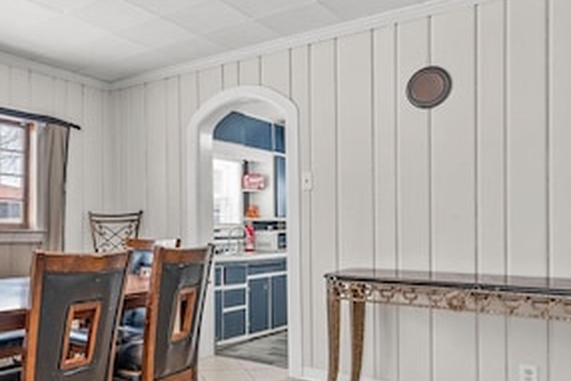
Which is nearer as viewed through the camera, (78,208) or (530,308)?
(530,308)

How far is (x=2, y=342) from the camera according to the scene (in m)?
2.70

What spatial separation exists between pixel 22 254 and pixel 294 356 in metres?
2.24

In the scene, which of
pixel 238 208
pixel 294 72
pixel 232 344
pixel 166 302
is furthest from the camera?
pixel 238 208

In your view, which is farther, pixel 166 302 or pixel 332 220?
pixel 332 220

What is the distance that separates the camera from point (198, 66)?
478 centimetres

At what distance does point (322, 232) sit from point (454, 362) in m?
1.16

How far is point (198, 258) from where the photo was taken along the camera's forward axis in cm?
255

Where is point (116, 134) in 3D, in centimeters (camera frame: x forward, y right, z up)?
(523, -161, 53)

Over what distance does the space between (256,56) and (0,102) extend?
6.71 ft

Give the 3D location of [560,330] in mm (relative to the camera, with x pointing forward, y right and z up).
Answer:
(3443, 1424, -767)

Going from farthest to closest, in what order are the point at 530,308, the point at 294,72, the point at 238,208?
1. the point at 238,208
2. the point at 294,72
3. the point at 530,308

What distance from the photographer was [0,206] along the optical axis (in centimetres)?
411

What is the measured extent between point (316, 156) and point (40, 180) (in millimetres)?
2212

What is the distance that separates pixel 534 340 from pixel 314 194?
1586 millimetres

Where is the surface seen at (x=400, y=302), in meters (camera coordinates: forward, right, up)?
(3.33, 0.60, -0.62)

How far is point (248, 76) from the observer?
4565mm

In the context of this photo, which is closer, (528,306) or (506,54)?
(528,306)

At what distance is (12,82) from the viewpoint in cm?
428

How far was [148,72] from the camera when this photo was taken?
502cm

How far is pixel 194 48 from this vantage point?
4.46 m

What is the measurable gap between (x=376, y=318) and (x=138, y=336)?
1.73m

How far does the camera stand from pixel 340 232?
4.13 meters
